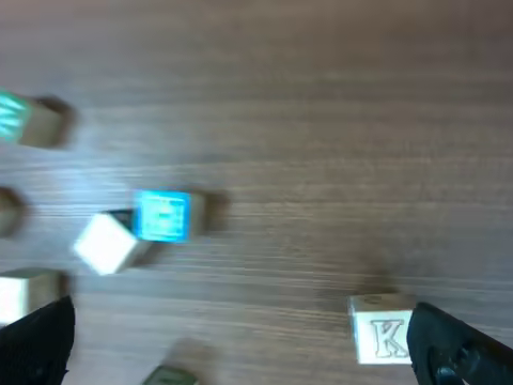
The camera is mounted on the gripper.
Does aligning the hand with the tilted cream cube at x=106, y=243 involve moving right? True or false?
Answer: false
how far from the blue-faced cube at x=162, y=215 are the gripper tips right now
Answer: approximately 0.125 m
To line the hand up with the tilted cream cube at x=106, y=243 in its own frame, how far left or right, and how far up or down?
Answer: left by 0.085 m; down by 0.048 m
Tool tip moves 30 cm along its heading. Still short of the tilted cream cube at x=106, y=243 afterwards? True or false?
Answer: false
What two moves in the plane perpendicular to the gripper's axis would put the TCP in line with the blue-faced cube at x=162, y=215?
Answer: left by 0.048 m; down by 0.029 m
